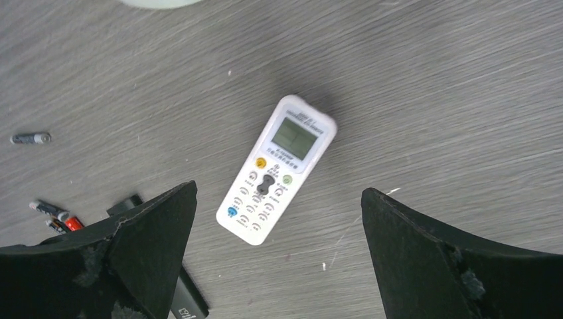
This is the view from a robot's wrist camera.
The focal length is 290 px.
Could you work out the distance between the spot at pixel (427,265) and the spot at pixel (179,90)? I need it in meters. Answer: 0.237
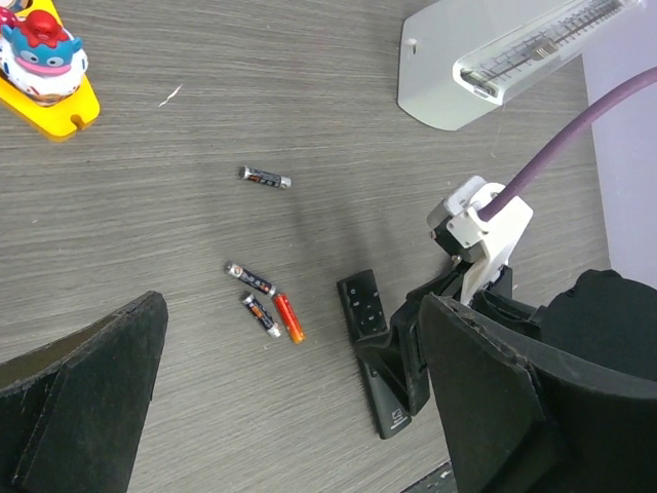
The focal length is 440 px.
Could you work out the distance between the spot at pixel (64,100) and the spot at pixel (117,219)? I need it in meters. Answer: 0.079
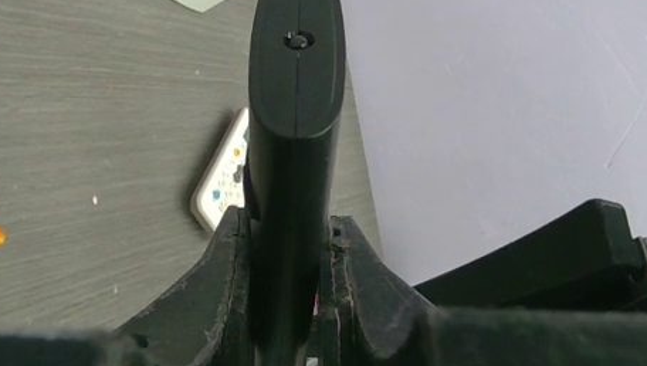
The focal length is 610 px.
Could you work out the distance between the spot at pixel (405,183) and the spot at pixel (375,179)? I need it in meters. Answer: 0.045
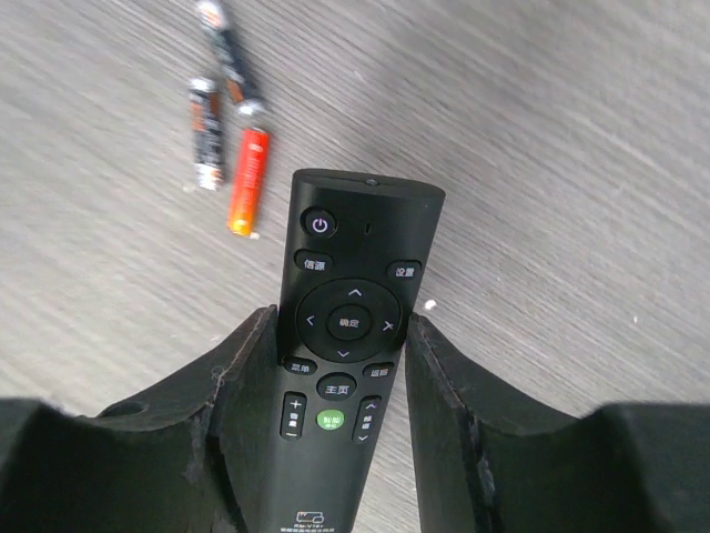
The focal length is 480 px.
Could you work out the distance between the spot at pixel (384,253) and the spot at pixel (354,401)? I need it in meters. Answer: 0.053
